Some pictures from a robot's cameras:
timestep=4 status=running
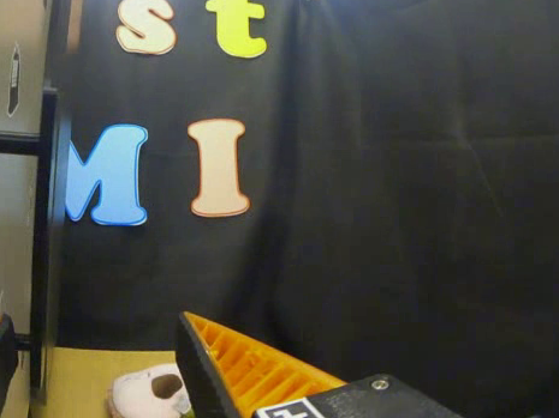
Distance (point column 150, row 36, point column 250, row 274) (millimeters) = 825
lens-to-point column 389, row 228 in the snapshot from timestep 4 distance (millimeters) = 888
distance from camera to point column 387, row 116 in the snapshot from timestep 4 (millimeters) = 924
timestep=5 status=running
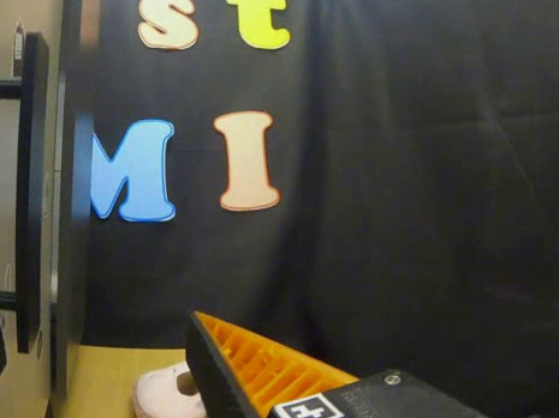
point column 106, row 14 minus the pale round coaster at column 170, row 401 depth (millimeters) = 388
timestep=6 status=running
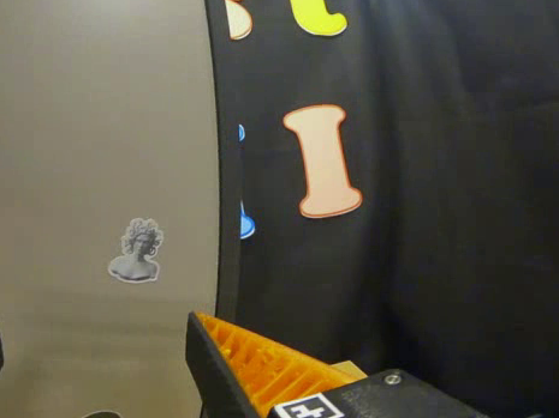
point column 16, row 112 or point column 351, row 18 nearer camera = point column 16, row 112
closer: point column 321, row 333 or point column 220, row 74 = point column 220, row 74
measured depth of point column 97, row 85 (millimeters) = 206
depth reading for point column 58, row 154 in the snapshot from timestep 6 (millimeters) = 193
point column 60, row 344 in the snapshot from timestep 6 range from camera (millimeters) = 206
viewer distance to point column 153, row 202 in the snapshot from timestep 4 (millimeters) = 928
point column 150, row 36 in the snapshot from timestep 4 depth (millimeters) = 959
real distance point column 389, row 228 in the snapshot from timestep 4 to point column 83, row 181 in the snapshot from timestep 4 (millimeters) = 751
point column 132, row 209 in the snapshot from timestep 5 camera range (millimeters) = 870
